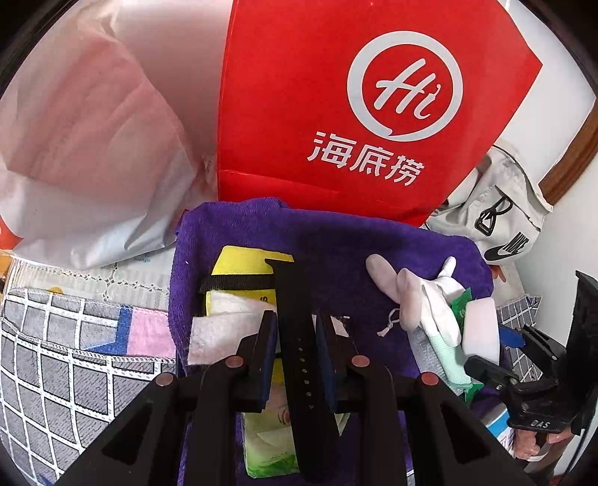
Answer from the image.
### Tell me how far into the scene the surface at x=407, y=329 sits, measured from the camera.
The distance from the camera to the surface at x=407, y=329 is 0.157 m.

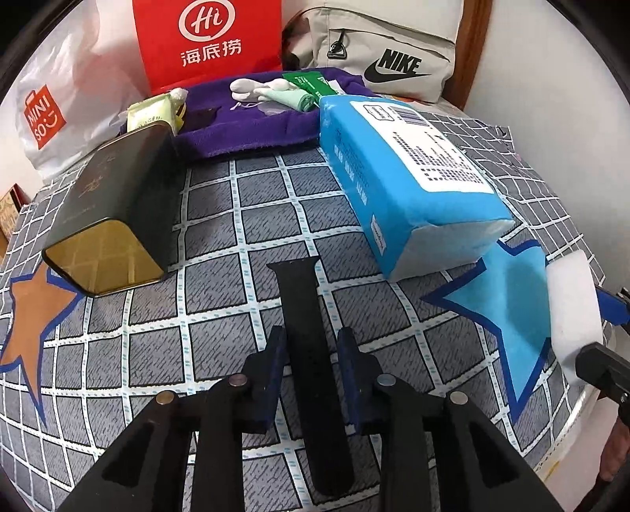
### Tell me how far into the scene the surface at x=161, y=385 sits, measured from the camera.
The distance from the camera to the surface at x=161, y=385 is 0.102 m.

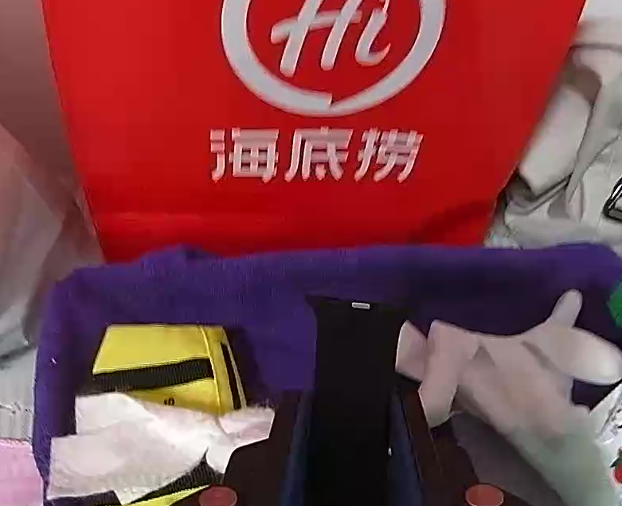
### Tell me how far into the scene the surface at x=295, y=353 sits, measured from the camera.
The distance from the camera to the surface at x=295, y=353 is 0.238 m.

